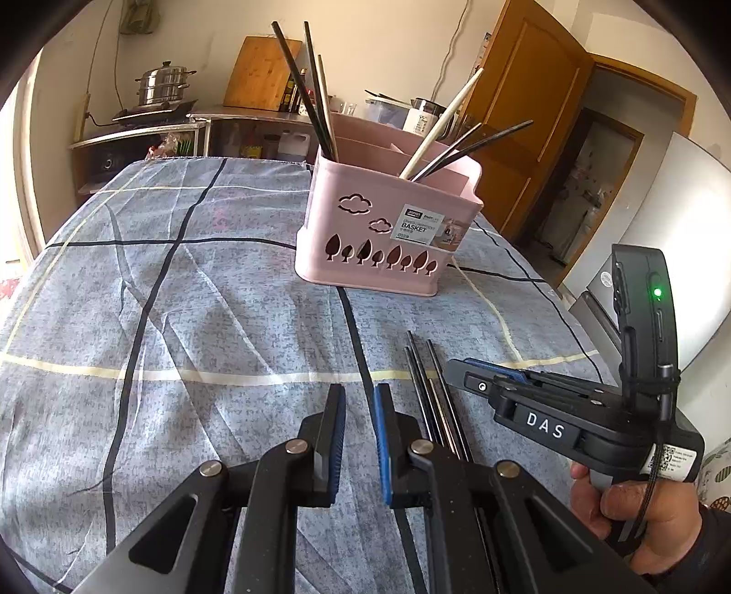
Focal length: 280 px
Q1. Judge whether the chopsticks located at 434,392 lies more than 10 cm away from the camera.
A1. yes

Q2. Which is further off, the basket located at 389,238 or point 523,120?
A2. point 523,120

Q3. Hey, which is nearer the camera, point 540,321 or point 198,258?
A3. point 198,258

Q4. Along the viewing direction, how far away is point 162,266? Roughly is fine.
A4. 20 cm

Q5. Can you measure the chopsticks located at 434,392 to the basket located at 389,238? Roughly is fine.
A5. 13 cm

